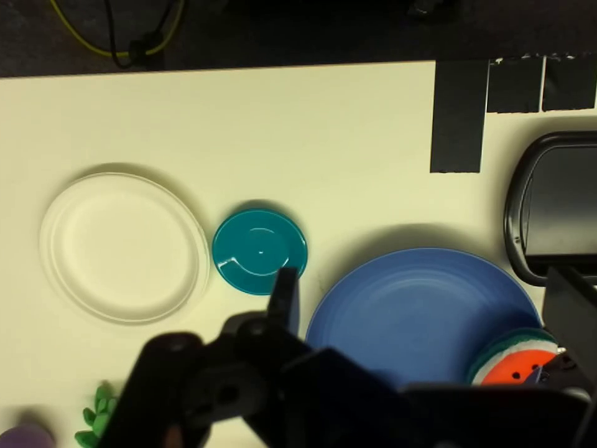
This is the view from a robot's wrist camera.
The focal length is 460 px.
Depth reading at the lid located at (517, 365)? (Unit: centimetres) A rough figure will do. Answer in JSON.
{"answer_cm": 44}

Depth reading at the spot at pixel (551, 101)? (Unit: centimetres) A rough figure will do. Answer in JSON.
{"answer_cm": 42}

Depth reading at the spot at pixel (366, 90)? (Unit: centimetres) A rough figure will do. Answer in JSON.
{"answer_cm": 44}

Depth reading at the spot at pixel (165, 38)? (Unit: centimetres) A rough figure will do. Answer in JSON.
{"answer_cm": 112}

